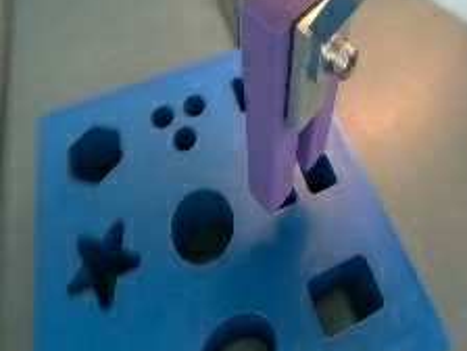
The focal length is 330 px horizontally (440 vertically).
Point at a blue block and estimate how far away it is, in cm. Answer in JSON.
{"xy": [130, 310], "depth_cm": 19.6}
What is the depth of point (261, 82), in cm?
13.2
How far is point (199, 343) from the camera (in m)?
0.189
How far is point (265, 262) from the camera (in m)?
0.211
